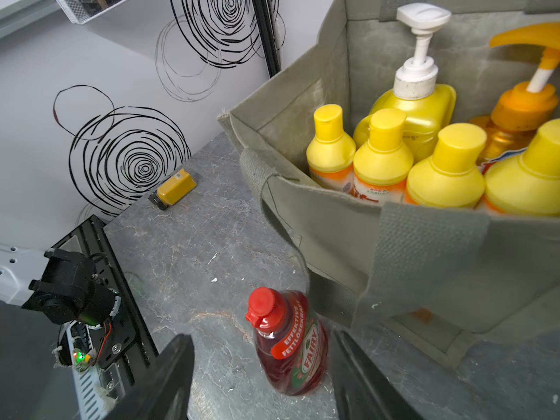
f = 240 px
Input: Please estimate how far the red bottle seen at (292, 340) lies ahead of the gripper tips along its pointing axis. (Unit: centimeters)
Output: The red bottle seen at (292, 340): 6.5 cm.
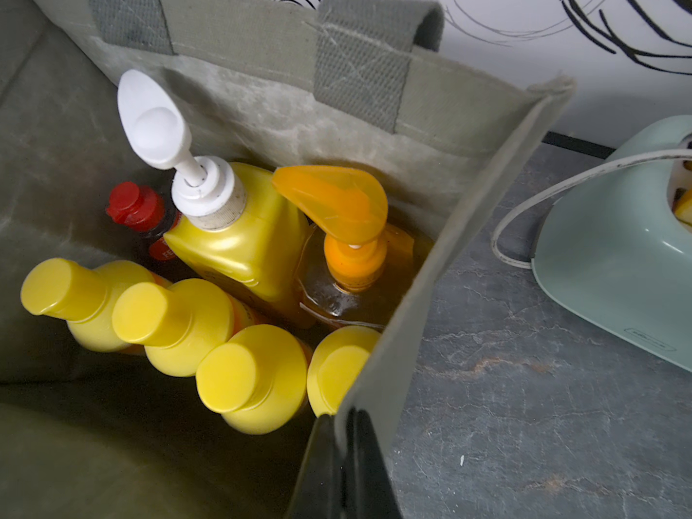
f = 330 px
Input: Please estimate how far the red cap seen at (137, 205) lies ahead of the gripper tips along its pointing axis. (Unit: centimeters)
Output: The red cap seen at (137, 205): 14.1 cm.
